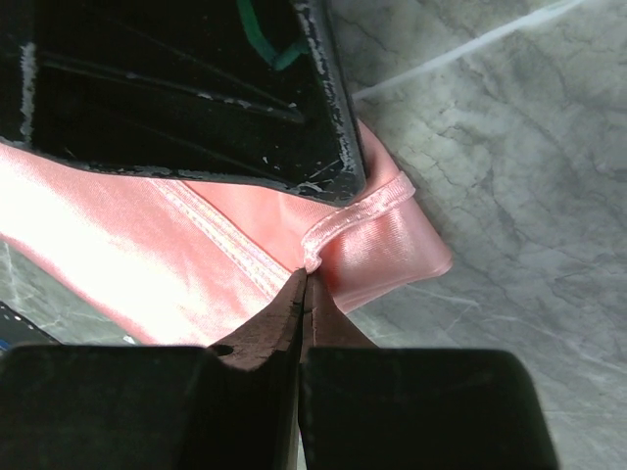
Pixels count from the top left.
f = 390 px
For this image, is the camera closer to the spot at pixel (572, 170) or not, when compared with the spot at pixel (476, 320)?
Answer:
yes
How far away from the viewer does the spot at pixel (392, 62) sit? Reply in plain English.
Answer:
It's about 10.2 centimeters away.
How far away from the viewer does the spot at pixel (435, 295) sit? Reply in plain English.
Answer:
Maybe 14.3 centimeters.
